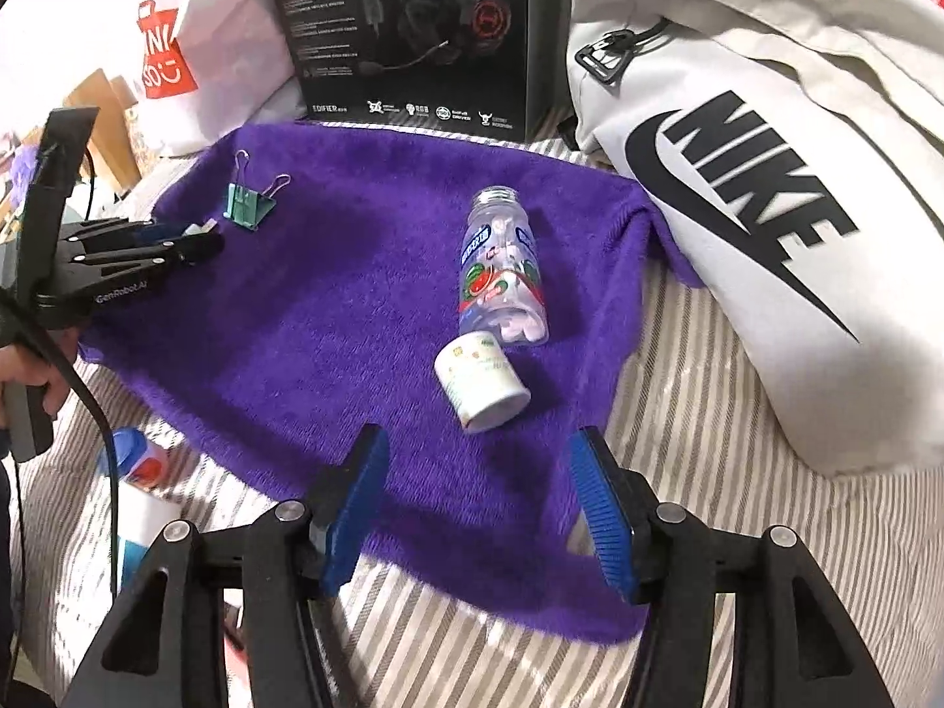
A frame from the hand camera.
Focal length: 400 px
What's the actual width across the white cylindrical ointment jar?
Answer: 2.7 cm.
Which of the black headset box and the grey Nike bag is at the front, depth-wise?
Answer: The grey Nike bag.
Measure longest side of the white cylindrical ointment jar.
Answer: 3.9 cm.
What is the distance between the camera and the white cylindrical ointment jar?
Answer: 14.9 cm.
